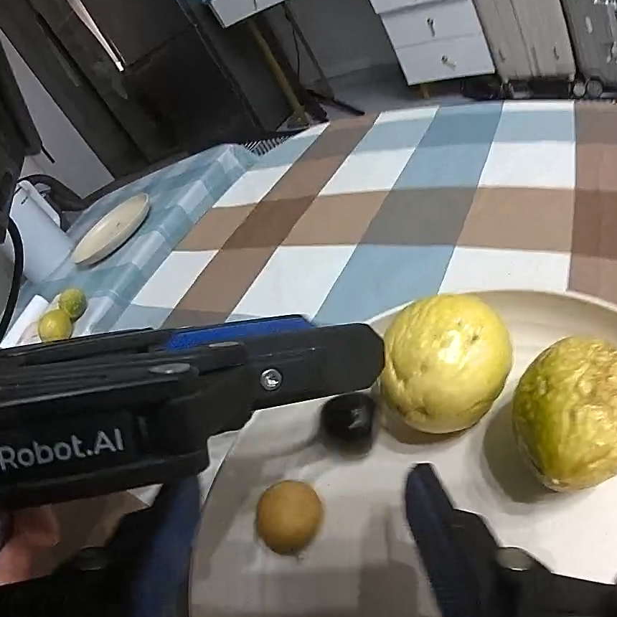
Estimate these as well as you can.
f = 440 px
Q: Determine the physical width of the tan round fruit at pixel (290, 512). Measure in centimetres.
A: 2.5 centimetres.
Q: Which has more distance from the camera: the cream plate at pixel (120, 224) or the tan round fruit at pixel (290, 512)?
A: The cream plate.
